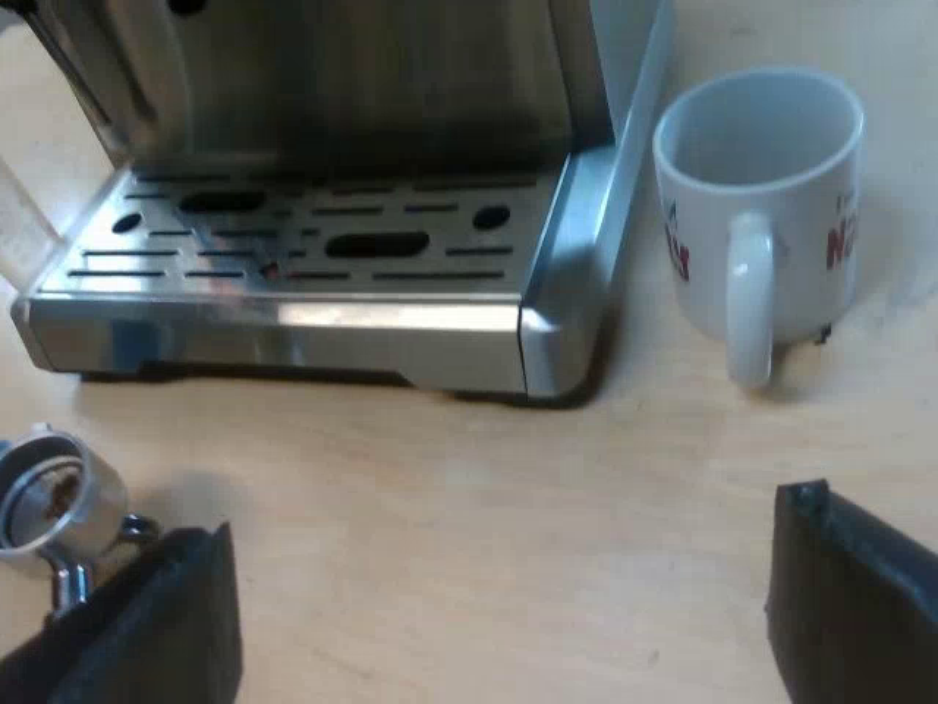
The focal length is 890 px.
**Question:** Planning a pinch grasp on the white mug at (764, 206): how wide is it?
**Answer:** about 7.8 cm

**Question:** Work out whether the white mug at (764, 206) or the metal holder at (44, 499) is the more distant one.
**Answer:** the metal holder

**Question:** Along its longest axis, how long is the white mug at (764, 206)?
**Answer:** about 13.9 cm

